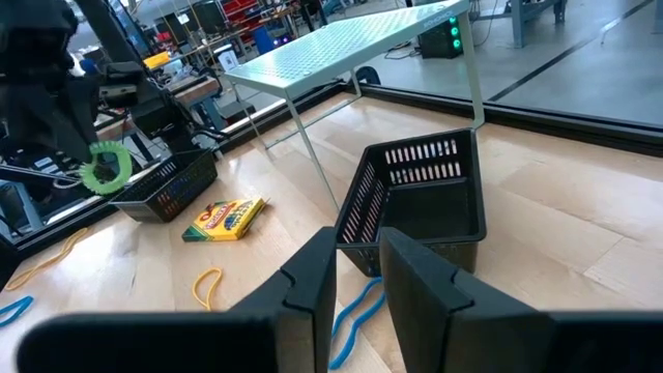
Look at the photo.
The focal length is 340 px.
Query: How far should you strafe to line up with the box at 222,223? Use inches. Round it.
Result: left 6
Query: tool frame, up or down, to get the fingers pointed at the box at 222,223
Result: down
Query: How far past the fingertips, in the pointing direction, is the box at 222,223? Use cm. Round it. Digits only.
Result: 30
